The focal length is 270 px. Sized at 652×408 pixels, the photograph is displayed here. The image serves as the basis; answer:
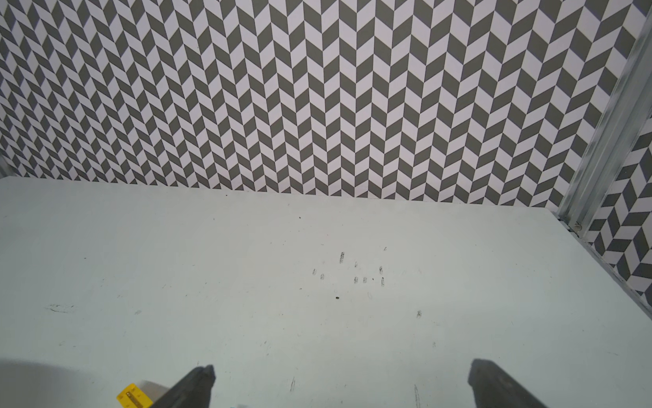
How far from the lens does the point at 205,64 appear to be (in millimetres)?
421

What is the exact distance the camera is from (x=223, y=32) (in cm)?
40.0

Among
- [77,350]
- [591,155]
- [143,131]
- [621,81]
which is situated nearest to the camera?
[77,350]

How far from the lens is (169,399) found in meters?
0.07

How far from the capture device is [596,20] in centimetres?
34.2

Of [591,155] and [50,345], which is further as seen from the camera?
[591,155]

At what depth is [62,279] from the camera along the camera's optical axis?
0.30 m

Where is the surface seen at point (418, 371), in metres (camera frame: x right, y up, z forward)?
(0.078, -0.134, 0.224)

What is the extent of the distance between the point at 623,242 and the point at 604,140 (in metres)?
0.13

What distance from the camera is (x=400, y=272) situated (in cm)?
32.5

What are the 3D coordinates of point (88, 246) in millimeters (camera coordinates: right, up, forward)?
(-331, -55, 350)

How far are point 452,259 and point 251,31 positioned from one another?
41.0 centimetres

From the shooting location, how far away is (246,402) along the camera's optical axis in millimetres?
198

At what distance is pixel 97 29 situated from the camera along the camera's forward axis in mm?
413

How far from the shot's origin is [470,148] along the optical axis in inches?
16.77

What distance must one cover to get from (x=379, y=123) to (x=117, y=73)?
0.45 m

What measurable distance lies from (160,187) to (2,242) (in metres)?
0.22

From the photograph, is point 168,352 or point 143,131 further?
point 143,131

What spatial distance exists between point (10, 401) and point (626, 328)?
55.2 centimetres

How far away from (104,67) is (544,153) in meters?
0.71

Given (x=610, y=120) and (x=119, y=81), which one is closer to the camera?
(x=610, y=120)

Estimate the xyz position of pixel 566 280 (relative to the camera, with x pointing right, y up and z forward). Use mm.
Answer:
(282, -85, 320)

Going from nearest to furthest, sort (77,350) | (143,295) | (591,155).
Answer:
(77,350), (143,295), (591,155)
